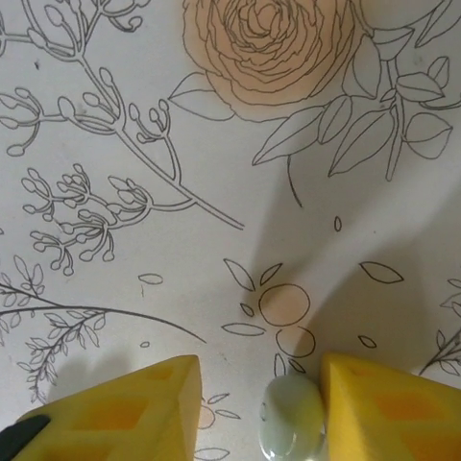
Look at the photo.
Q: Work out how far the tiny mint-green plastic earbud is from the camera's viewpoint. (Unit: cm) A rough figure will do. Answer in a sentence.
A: The tiny mint-green plastic earbud is at a depth of 9 cm.
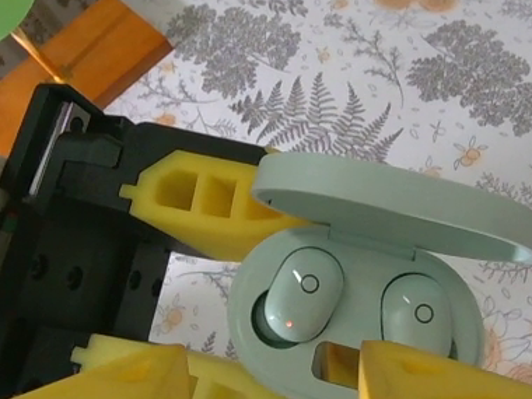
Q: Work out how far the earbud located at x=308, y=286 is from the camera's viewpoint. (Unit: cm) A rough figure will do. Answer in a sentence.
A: The earbud located at x=308, y=286 is at a depth of 12 cm.
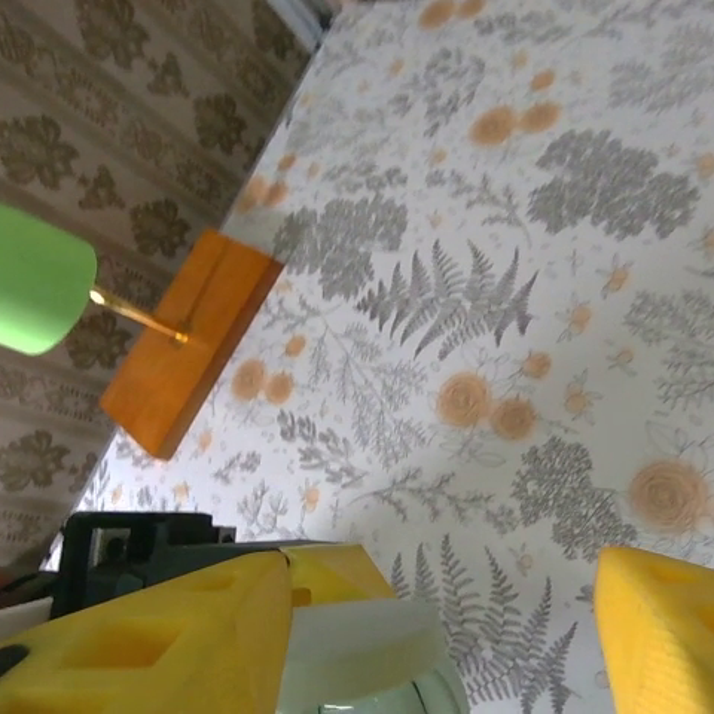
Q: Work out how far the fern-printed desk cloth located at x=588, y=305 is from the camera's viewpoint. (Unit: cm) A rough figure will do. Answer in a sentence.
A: The fern-printed desk cloth is at a depth of 39 cm.
